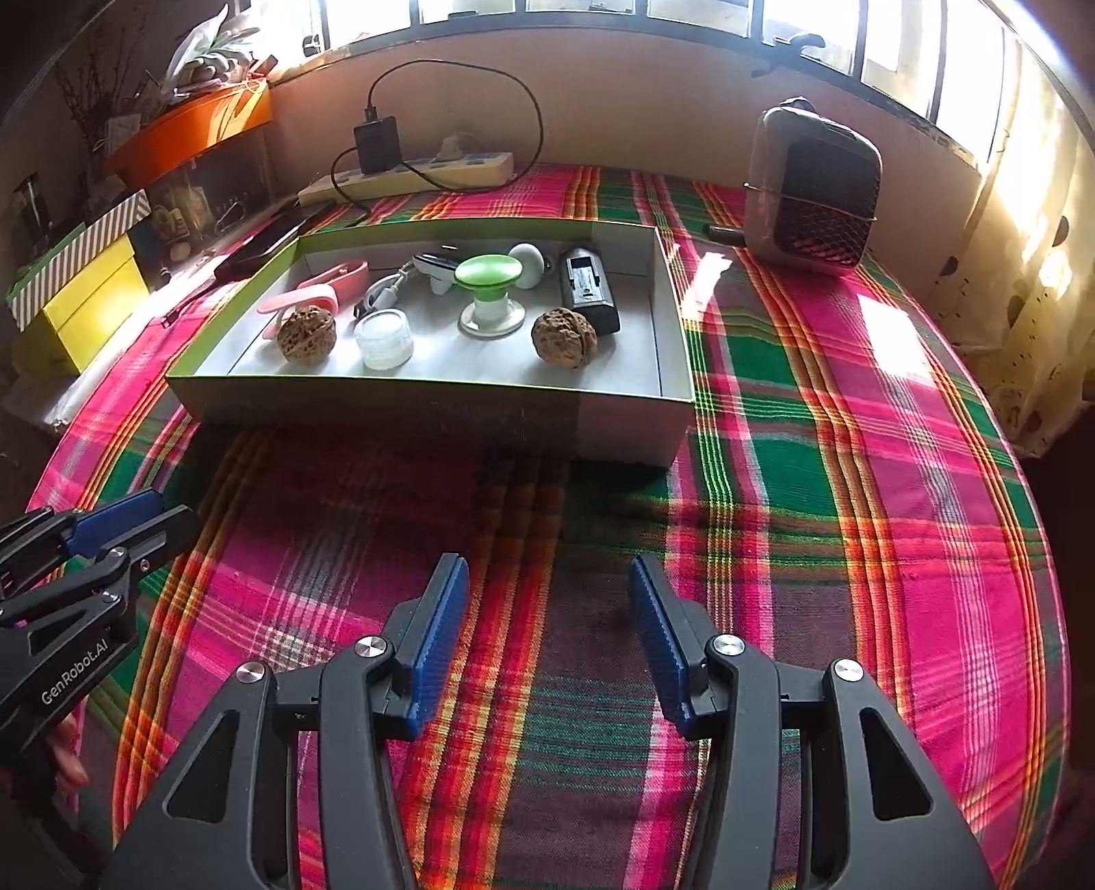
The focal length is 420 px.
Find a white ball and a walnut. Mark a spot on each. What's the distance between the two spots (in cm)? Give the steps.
White ball: at (534, 270), depth ≈ 21.3 cm
Walnut: at (564, 338), depth ≈ 16.7 cm
Gap in the image plane ≈ 5.5 cm
Depth gap = 21.3 - 16.7 = 4.6 cm
Straight-line distance = sqrt(gap in the image plane^2 + depth gap^2) = sqrt(5.5^2 + 4.6^2) = 7.2 cm
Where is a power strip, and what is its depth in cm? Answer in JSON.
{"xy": [473, 171], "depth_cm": 35.4}
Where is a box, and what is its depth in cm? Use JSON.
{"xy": [465, 391], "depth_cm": 13.3}
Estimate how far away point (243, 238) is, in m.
0.363
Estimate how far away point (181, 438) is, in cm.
16.7
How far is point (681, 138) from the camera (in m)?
0.385
